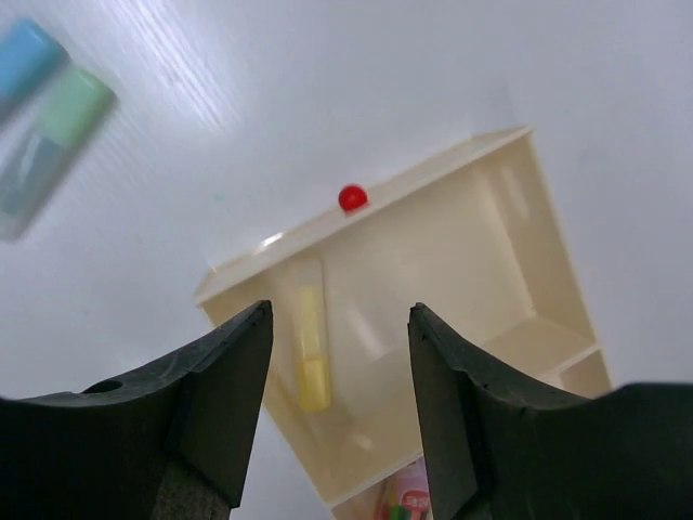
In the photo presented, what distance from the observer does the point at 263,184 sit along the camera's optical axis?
0.978 ft

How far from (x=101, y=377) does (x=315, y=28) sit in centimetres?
28.6

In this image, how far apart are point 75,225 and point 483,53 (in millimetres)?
311

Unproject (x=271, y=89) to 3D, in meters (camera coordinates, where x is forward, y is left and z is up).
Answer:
(0.287, 0.057, 0.113)

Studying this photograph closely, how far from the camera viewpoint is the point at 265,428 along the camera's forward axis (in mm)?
336

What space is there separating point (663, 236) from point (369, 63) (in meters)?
0.308

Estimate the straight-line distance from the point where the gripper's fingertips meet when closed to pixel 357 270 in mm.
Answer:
174

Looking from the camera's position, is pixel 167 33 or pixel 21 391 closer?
pixel 167 33

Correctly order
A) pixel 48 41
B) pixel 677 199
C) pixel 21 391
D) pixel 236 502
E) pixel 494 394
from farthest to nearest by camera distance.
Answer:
1. pixel 677 199
2. pixel 21 391
3. pixel 48 41
4. pixel 236 502
5. pixel 494 394

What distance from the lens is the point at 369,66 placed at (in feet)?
0.977

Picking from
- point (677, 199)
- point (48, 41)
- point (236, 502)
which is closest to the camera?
point (236, 502)

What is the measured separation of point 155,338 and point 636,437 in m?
0.319

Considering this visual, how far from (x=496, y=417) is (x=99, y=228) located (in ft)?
0.972

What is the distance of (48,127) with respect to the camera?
0.252 metres

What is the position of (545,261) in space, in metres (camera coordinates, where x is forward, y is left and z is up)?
(0.313, -0.140, -0.004)

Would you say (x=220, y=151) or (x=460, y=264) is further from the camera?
(x=460, y=264)

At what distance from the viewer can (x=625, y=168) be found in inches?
14.21

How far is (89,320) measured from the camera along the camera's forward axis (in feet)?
0.953

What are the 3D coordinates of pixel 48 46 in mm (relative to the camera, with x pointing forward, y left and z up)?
(243, 178, 122)

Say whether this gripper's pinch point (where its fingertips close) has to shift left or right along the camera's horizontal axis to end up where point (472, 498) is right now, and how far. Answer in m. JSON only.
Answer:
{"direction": "right", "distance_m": 0.026}

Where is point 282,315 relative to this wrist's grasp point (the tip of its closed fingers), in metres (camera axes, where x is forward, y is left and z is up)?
(0.165, 0.049, -0.024)

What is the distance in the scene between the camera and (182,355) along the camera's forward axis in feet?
0.312

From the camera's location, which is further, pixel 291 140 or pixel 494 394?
pixel 291 140

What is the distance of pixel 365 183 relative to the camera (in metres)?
0.314

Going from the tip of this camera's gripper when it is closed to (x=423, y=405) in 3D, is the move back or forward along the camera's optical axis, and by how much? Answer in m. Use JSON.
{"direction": "back", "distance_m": 0.032}

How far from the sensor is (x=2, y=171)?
0.262m

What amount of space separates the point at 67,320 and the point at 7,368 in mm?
52
